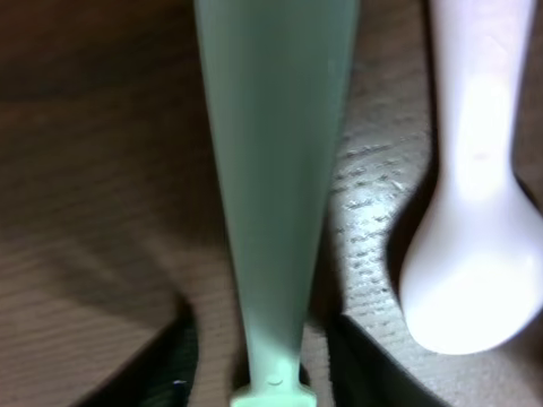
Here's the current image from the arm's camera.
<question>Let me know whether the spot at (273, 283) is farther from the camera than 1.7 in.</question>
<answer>yes</answer>
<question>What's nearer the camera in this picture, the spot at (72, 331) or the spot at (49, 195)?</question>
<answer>The spot at (49, 195) is closest.</answer>
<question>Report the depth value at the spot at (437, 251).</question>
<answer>Maybe 3.1 in.</answer>
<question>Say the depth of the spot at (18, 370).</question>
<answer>Maybe 3.9 in.</answer>
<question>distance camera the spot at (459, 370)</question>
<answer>Around 4.3 in.</answer>
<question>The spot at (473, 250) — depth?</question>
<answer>Estimated at 3.0 in.</answer>
